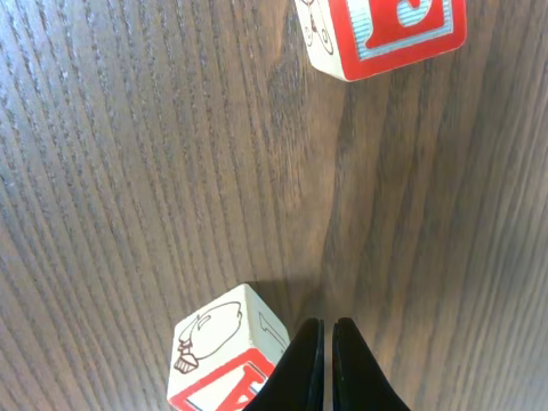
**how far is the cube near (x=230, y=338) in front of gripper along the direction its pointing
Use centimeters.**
1.0 centimeters

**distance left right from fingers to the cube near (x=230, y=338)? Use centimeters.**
left: 2.7 centimeters

